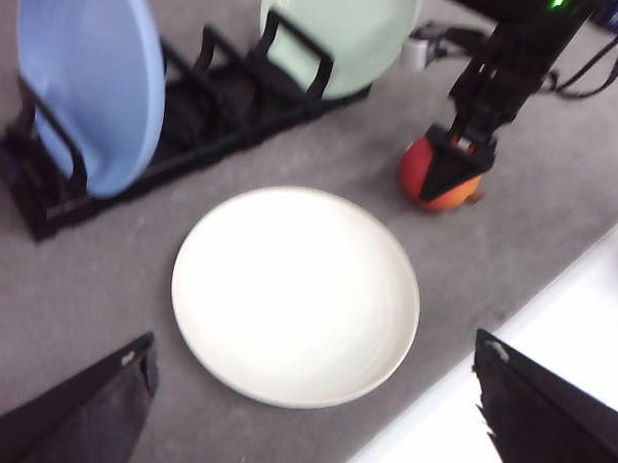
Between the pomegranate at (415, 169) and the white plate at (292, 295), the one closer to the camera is the white plate.
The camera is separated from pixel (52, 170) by four hundred ten millimetres.
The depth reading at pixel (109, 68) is three hundred eighty-eight millimetres.
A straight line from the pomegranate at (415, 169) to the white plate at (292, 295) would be one hundred eighty millimetres long.
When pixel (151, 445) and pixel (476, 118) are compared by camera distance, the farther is pixel (476, 118).
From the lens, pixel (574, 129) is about six hundred thirty-seven millimetres away.
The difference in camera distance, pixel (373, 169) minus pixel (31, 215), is one hundred forty-nine millimetres.
